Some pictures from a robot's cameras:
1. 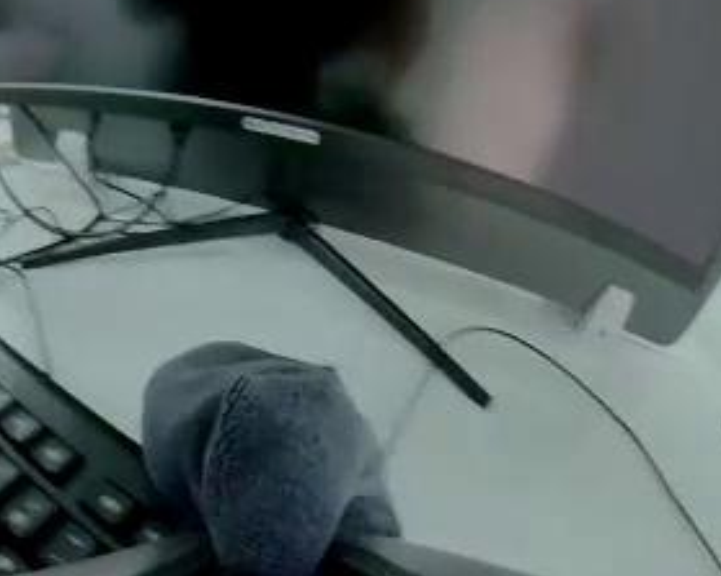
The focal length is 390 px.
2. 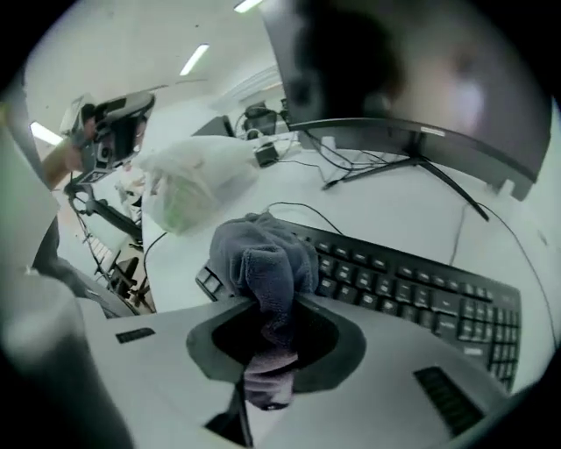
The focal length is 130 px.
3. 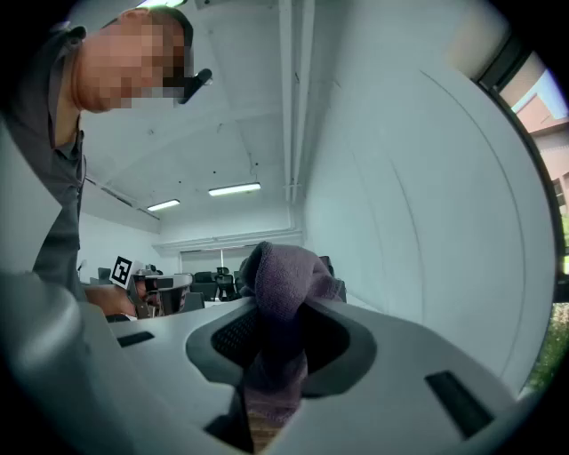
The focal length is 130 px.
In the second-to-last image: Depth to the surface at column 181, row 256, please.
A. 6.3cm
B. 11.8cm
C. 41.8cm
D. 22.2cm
D
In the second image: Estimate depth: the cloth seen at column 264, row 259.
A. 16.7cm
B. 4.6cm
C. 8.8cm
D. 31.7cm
C
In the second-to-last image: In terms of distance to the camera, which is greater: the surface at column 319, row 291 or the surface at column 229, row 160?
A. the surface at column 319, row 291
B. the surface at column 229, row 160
B
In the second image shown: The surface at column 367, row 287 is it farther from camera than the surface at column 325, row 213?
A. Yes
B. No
B
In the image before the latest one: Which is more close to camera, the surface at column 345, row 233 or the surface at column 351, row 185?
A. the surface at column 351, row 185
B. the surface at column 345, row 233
B
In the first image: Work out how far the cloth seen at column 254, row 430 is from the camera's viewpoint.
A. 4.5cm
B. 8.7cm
B
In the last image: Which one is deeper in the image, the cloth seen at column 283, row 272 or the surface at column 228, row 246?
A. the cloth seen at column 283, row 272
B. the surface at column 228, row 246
B
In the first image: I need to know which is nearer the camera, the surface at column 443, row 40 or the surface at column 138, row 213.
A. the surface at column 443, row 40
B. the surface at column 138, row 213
A
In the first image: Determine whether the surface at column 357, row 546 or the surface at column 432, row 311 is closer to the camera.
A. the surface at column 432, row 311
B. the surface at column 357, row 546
B
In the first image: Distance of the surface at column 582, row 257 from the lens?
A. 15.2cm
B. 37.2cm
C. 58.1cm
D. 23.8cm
B
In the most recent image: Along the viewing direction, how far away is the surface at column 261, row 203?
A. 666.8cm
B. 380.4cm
B
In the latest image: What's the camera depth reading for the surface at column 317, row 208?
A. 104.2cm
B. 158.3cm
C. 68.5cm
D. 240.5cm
D
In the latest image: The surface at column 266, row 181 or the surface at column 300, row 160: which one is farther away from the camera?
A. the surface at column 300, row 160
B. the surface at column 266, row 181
B
